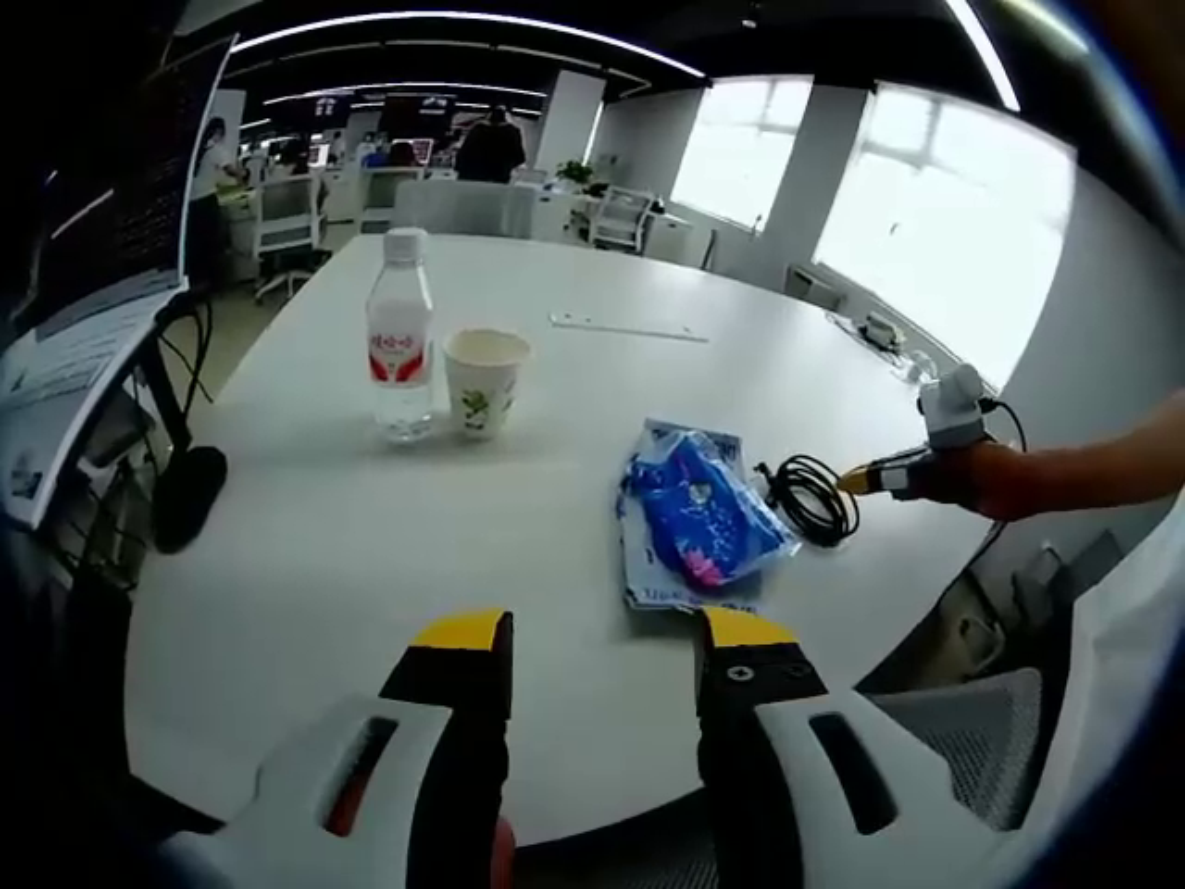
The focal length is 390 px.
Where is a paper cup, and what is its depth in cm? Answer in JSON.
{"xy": [478, 371], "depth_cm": 28.3}
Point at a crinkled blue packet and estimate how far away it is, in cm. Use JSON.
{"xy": [713, 532], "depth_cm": 28.1}
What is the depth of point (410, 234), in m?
0.21
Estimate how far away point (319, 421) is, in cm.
29.3
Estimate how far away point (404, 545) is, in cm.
23.4
